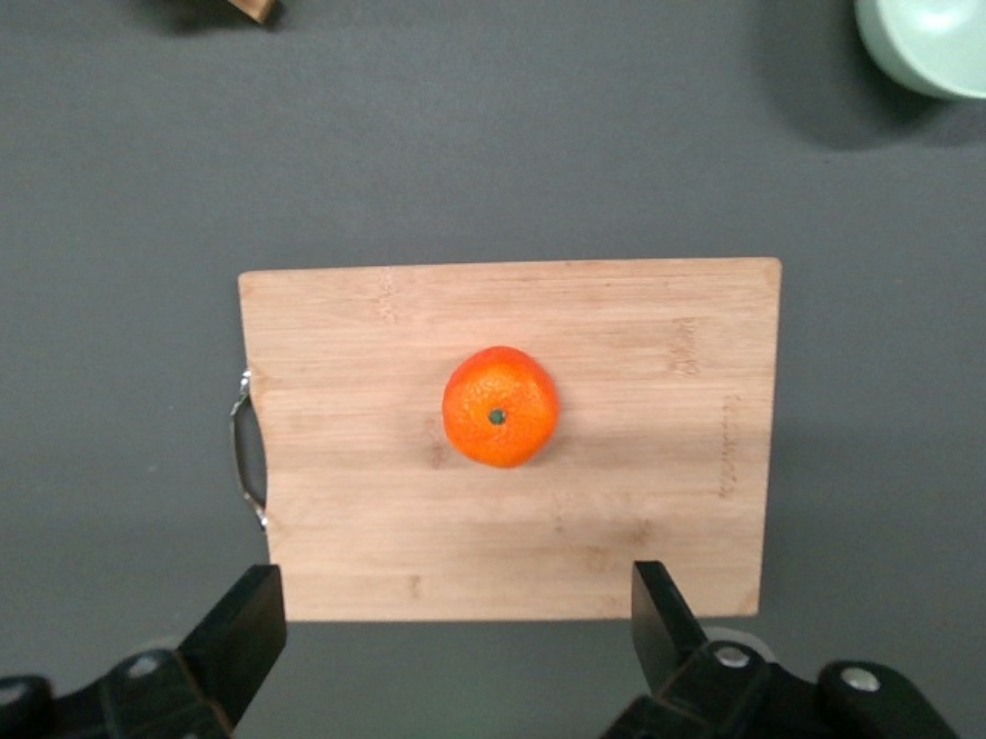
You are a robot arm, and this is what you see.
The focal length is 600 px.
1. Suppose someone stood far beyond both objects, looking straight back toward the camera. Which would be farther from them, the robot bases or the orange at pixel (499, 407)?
the robot bases
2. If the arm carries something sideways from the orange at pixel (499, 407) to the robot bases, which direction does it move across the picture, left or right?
left
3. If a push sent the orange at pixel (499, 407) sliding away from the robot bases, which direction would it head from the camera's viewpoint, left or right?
right
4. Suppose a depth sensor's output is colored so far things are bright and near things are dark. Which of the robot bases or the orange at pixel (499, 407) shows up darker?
the robot bases
